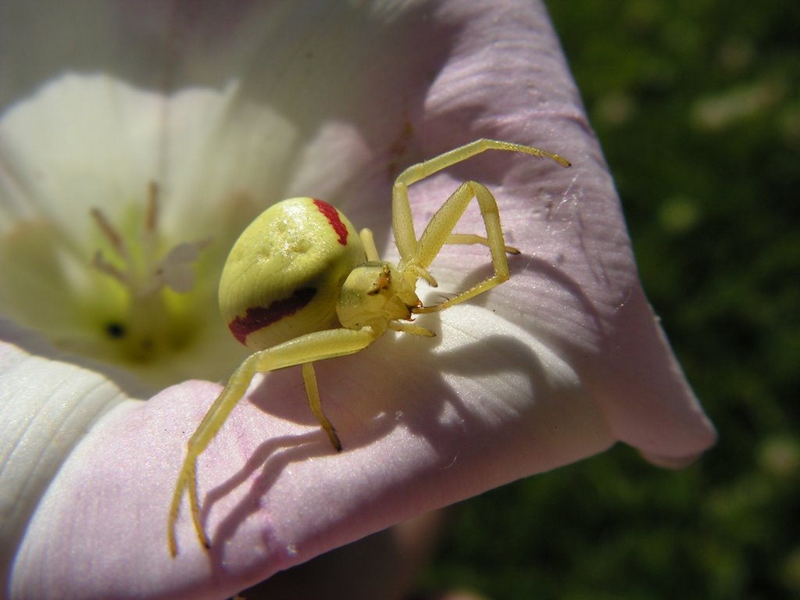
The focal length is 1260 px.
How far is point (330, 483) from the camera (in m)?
0.05
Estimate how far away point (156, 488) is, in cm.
5.0
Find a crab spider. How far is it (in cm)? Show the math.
Position in the image: (333, 290)
Opposite edges: (167, 523), (506, 142)
Apparent size = √((506 − 167)² + (523 − 142)²) = 510 px
True size ≈ 2.2 cm
Depth = focal length × true size ÷ apparent size = 1260 × 2.2 ÷ 510 = 5.4 cm
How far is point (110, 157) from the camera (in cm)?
7.0
